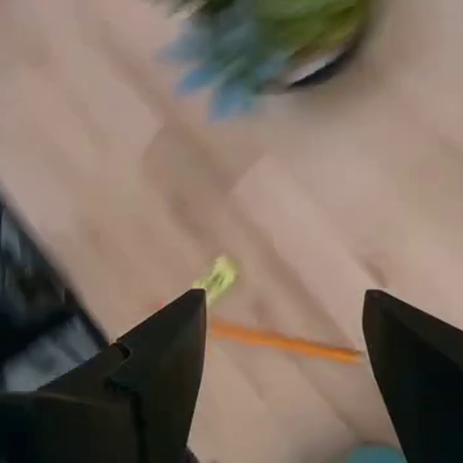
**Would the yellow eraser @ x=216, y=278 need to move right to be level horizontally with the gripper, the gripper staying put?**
Yep

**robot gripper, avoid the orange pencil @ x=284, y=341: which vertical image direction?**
Up

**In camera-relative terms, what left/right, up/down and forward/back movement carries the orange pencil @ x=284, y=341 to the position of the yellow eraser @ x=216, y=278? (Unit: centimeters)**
5.3 cm left, 4.6 cm up, 1.6 cm forward

